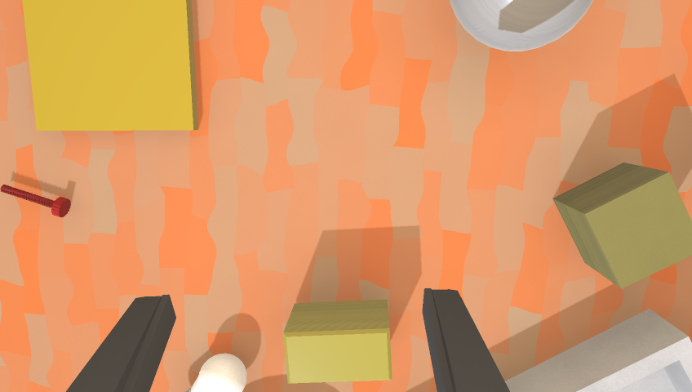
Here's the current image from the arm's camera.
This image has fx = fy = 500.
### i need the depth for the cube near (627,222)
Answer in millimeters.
approx. 200 millimeters

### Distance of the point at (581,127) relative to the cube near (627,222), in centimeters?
approx. 5.2 centimeters

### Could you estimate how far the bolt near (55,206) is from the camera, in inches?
approx. 9.4 inches

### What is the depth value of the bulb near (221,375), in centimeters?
approx. 23.6 centimeters

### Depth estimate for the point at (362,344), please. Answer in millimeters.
approx. 214 millimeters

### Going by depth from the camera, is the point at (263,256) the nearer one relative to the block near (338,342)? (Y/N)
N

